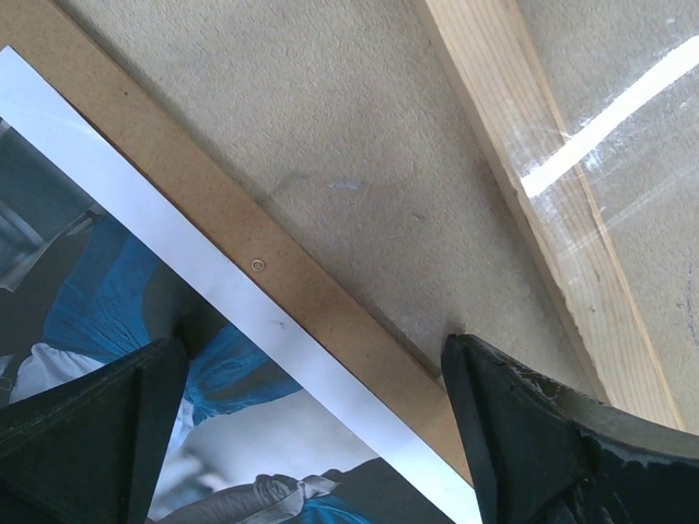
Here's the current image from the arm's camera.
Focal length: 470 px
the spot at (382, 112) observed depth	0.125 meters
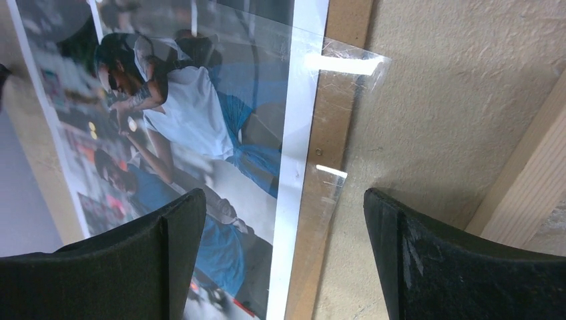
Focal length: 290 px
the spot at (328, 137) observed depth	0.148 meters
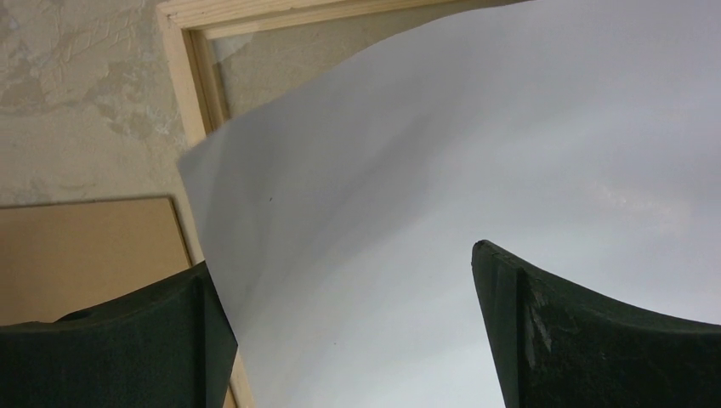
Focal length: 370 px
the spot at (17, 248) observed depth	0.306 meters
